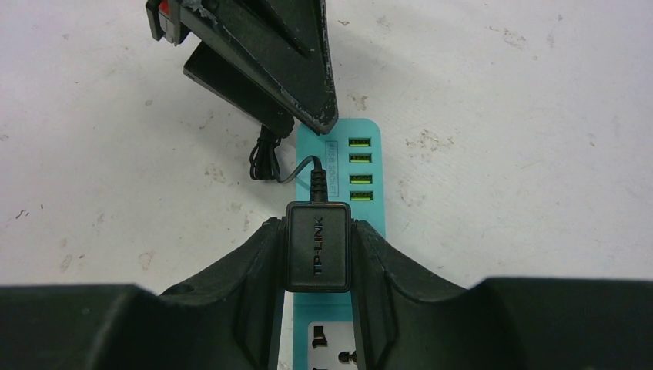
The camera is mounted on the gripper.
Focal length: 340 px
(1) With pixel rows counted downward from the top edge, which has the larger row number, the plug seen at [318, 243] or the teal power strip?
(A) the plug
(B) the teal power strip
Solution: A
(2) Flicking between left and right images of a stereo camera here, which would appear to jump less: the teal power strip or the plug?
(A) the teal power strip
(B) the plug
Solution: A
